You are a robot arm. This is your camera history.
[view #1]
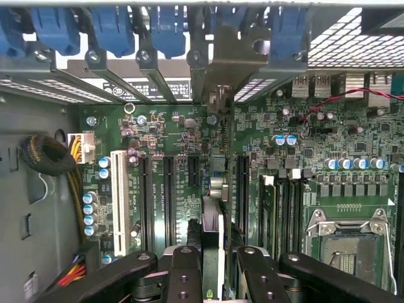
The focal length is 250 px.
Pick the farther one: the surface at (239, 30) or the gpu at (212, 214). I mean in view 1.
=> gpu at (212, 214)
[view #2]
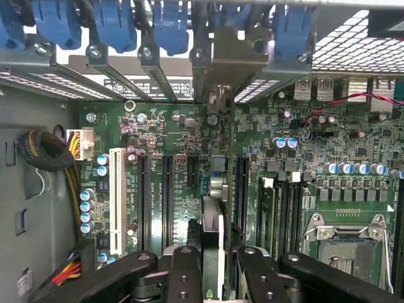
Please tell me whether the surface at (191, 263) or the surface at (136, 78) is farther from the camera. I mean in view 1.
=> surface at (136, 78)
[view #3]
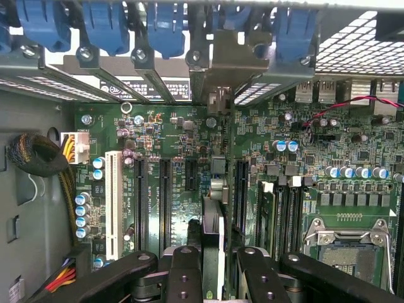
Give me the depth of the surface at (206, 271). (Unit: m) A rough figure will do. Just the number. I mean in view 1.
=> 0.13
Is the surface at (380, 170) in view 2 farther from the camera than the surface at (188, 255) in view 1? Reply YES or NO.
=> YES.
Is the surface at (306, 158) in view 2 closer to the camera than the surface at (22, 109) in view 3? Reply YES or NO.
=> NO.
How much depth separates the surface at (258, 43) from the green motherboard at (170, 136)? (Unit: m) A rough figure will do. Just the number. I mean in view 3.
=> 0.12
